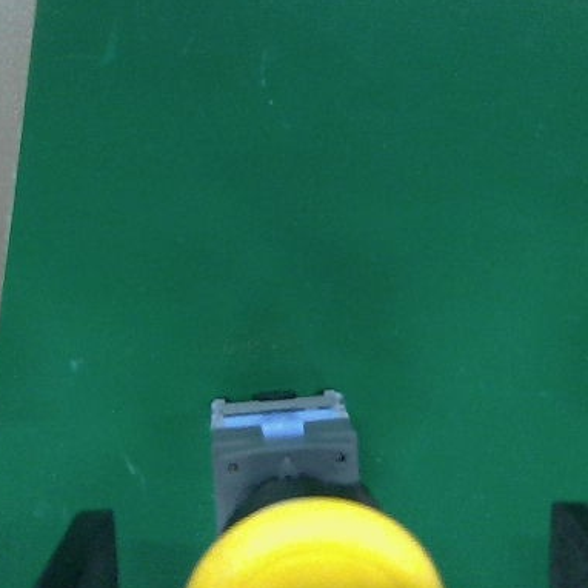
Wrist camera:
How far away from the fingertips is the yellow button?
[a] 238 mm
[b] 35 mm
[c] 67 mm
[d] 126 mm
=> [c] 67 mm
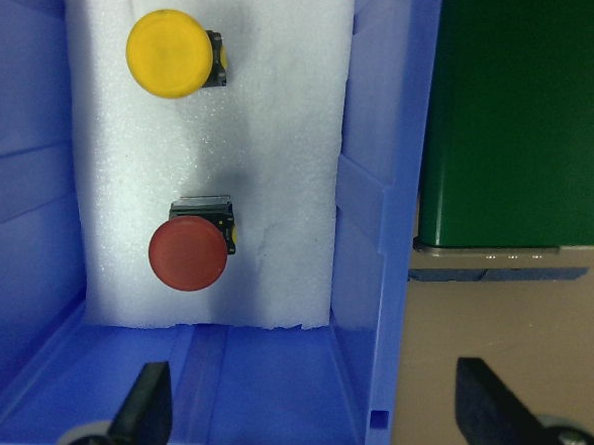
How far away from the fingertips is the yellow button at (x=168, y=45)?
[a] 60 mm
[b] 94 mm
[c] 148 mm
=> [c] 148 mm
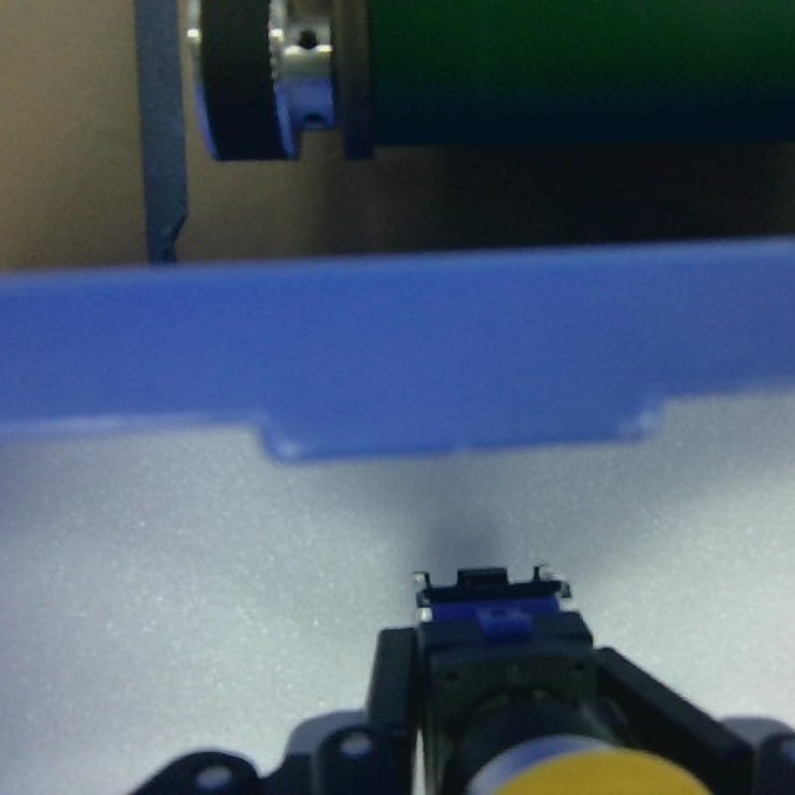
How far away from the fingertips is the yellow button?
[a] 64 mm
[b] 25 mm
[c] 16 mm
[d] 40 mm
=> [a] 64 mm
